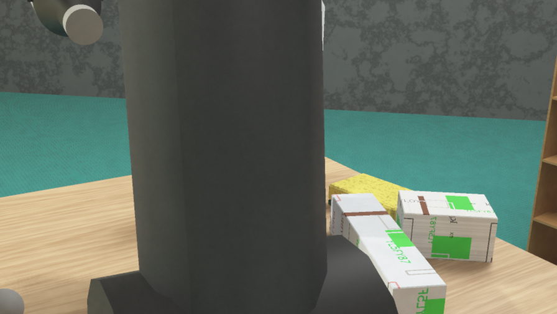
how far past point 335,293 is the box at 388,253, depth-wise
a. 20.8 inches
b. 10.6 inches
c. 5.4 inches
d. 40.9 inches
b.
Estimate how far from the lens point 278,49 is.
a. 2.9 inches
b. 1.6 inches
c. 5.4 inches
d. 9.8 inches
d.
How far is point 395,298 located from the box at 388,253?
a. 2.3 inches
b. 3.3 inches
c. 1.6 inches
a.
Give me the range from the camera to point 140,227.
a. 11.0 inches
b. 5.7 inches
a.
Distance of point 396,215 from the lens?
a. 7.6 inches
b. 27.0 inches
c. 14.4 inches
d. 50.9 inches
b.
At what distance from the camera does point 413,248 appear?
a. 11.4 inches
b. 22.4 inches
b.
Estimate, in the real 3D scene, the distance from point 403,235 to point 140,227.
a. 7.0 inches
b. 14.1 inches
b.
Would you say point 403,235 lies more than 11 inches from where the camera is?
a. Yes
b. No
a.
